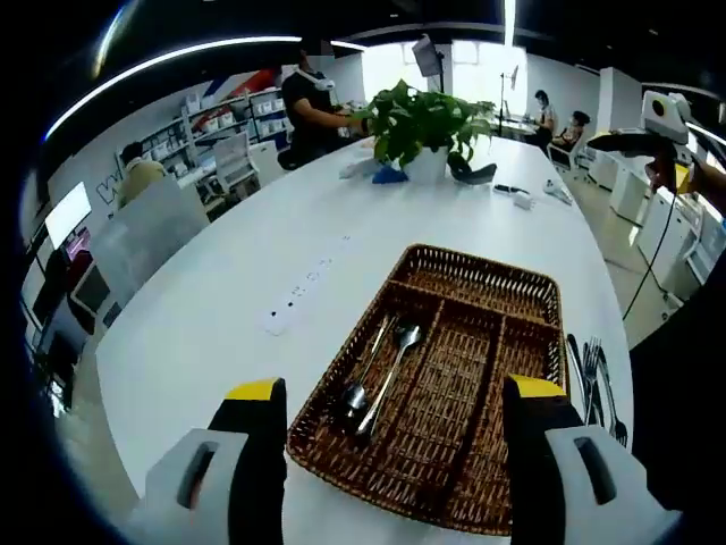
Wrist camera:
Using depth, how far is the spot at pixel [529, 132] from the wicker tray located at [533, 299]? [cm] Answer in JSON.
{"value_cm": 306.4}
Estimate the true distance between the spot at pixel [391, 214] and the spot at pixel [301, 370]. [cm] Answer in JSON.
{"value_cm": 42.9}
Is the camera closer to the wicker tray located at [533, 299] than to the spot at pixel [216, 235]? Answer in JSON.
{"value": true}
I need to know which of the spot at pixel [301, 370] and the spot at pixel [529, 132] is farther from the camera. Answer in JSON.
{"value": "spot at pixel [529, 132]"}
